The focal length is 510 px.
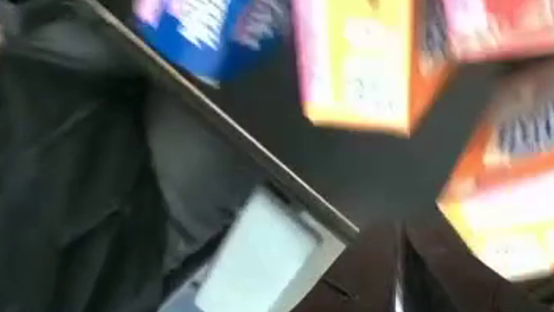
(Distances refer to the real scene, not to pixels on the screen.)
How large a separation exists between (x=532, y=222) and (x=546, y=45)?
65 mm

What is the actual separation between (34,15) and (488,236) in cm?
35.1

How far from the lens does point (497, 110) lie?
241 millimetres

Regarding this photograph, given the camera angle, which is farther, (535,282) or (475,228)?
(535,282)

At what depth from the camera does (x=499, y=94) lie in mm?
260

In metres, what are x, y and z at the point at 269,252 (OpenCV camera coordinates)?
(-0.006, 0.110, 0.594)

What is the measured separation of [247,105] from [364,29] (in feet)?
0.730

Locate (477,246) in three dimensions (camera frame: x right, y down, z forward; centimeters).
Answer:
(7.8, 3.5, 19.0)

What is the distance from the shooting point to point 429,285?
0.246 ft

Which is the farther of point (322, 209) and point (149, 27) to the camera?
point (322, 209)

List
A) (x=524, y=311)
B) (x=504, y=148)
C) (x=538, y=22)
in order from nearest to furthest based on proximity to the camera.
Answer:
1. (x=524, y=311)
2. (x=538, y=22)
3. (x=504, y=148)

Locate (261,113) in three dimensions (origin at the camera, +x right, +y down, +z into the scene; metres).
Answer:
(-0.009, -0.031, 0.382)

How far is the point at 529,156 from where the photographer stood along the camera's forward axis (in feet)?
0.600

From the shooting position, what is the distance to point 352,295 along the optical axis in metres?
0.070

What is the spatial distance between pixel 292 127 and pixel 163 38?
0.561ft

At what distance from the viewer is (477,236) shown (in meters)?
0.188

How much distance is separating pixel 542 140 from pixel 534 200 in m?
0.032

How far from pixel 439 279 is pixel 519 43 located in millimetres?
103

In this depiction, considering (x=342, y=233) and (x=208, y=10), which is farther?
(x=342, y=233)

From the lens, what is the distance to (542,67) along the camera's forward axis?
0.822 feet

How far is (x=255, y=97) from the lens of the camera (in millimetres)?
377

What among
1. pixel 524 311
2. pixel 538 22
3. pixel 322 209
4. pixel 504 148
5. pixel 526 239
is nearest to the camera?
pixel 524 311

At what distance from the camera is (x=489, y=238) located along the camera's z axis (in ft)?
0.608
